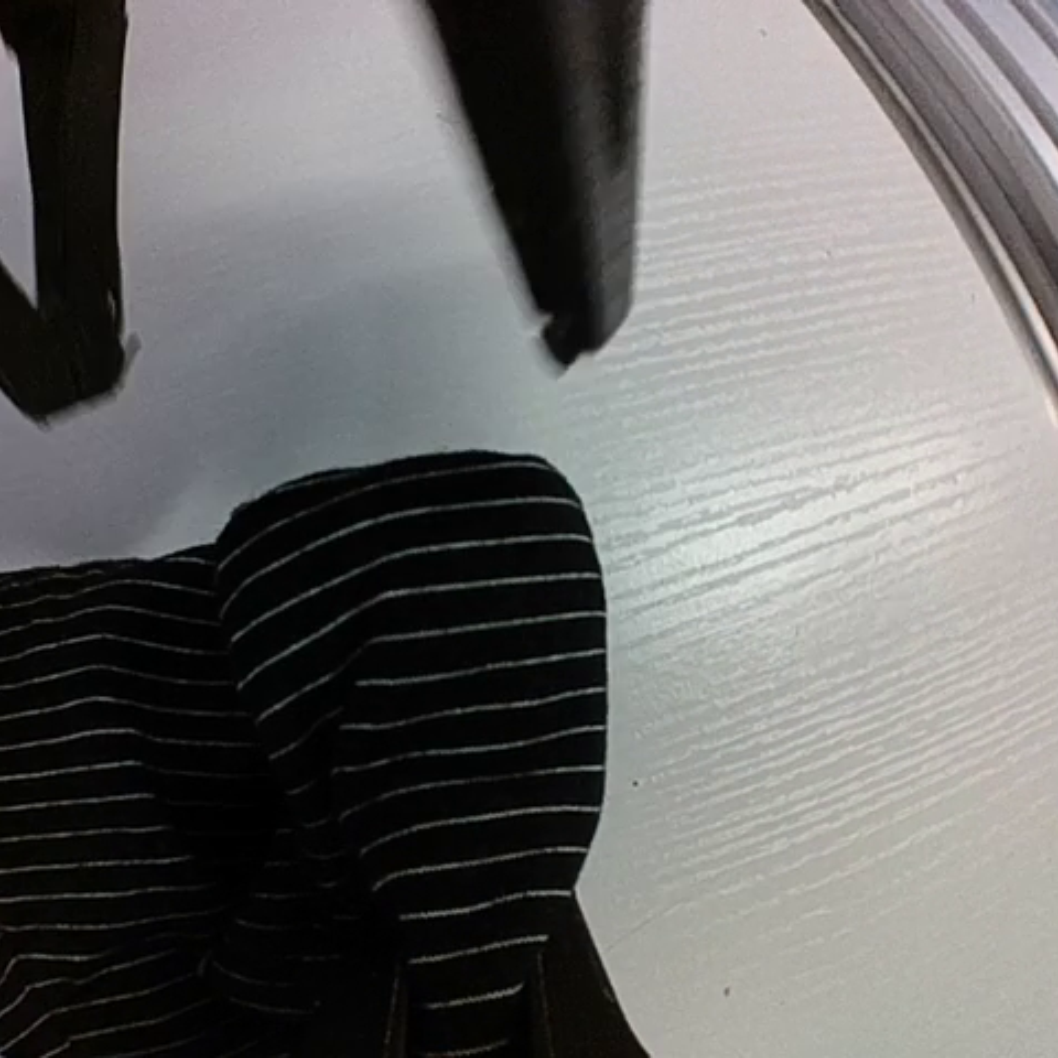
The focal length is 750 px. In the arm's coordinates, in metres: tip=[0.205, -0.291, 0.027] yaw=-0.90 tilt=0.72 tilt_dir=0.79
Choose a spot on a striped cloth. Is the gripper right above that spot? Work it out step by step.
Striped cloth: at (283, 750)
Spot straight below the gripper: (480, 868)
Offset right in the image ≈ -0.020 m
Offset up in the image ≈ 0.021 m
Image right, in the arm's axes = (cos(yaw), sin(yaw)) = (cos(-0.90), sin(-0.90)) = (0.622, -0.783)
Image up, in the arm's axes = (-sin(yaw), cos(yaw)) = (0.783, 0.622)
Move = offset right × image right + offset up × image up = -0.020 × (0.622, -0.783) + 0.021 × (0.783, 0.622) = (0.004, 0.029) m
Goal = tip + move = (0.205, -0.291) + (0.004, 0.029) = (0.209, -0.262) m
Length of the move = √(0.004² + 0.029²) = 0.029 m
Lined up (within 0.02 m)? 0.029 ≥ 0.02, so no
